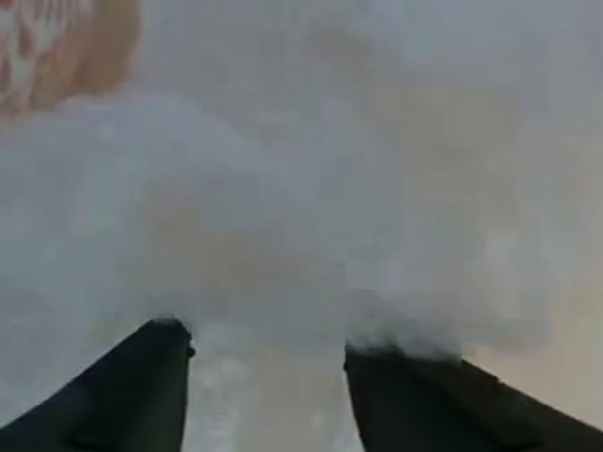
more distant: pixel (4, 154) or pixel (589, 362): pixel (589, 362)
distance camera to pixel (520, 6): 14.9 centimetres
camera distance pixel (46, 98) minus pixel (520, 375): -2.7 centimetres
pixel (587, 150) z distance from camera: 15.5 centimetres
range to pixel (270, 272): 14.8 centimetres
